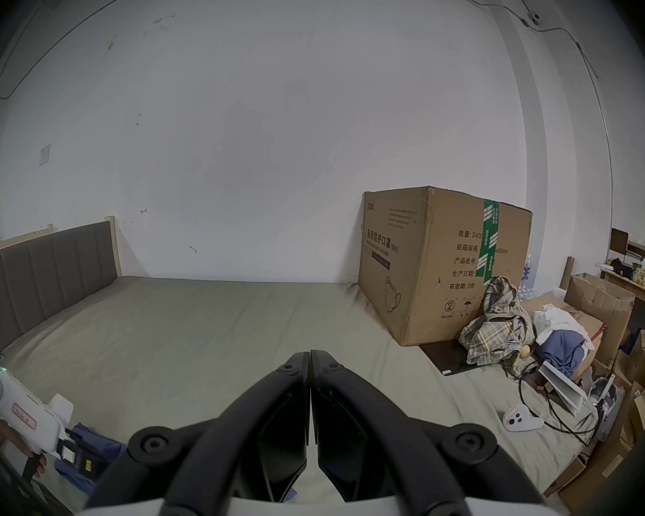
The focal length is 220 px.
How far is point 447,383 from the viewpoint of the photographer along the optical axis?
0.47 m

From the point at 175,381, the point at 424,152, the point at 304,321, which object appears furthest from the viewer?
the point at 424,152

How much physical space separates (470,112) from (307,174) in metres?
1.18

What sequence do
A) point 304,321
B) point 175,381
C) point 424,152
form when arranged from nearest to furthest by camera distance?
point 175,381 < point 304,321 < point 424,152

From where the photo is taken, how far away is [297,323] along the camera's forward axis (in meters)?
0.77

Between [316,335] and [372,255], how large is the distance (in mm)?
476

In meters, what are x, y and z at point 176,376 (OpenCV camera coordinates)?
(-0.371, 0.304, 0.430)

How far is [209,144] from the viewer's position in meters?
0.96

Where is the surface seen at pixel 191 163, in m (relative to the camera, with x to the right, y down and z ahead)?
(-0.690, -0.506, 0.973)

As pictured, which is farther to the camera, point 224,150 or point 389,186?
point 389,186

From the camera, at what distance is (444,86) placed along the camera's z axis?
0.98 meters

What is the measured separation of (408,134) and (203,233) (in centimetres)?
125.5

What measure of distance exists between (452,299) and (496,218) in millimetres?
309

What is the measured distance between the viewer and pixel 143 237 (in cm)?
102.7

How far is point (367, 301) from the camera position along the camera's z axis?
99.7 centimetres

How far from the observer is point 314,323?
2.559 ft

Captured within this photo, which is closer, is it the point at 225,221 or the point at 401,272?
the point at 401,272

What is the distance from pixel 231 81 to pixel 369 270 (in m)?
1.25

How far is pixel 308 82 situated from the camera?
933mm

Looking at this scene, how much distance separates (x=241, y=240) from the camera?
1111mm

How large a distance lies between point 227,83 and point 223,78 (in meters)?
0.05

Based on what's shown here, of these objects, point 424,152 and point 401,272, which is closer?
point 401,272

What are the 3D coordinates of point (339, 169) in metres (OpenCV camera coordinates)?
(0.089, -0.454, 1.077)
